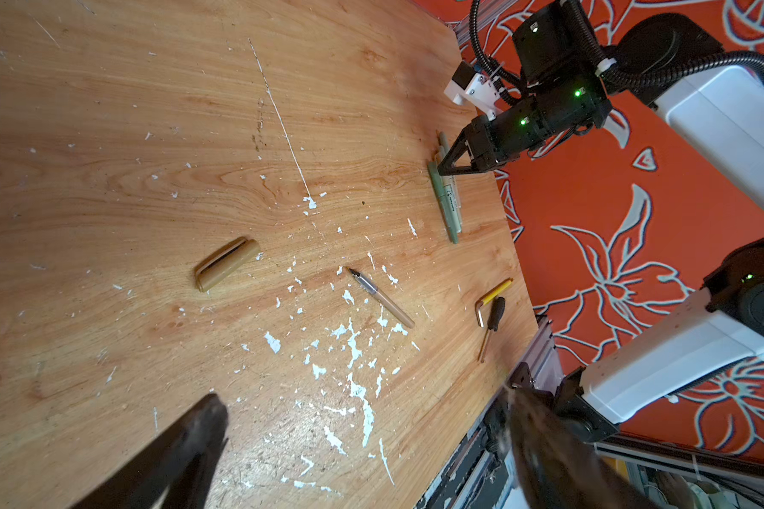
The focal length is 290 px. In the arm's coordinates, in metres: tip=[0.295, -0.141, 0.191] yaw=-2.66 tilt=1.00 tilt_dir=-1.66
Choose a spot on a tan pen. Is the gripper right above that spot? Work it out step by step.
Tan pen: at (362, 279)
Spot straight below the gripper: (209, 373)
Error right in the picture ≈ 0.150 m
Error up in the picture ≈ 0.088 m
Picture right, in the arm's axes = (cos(yaw), sin(yaw)) = (cos(-2.66), sin(-2.66)) = (-0.886, -0.463)
Picture up, in the arm's axes = (-sin(yaw), cos(yaw)) = (0.463, -0.886)
Move = error right × picture right + error up × picture up = 0.150 × (-0.886, -0.463) + 0.088 × (0.463, -0.886) = (-0.092, -0.147) m
Target = tip + move = (0.295, -0.141) + (-0.092, -0.147) = (0.203, -0.288) m
Length of the move = √((-0.092)² + (-0.147)²) = 0.173 m
Lined up (within 0.02 m)? 0.173 ≥ 0.02, so no
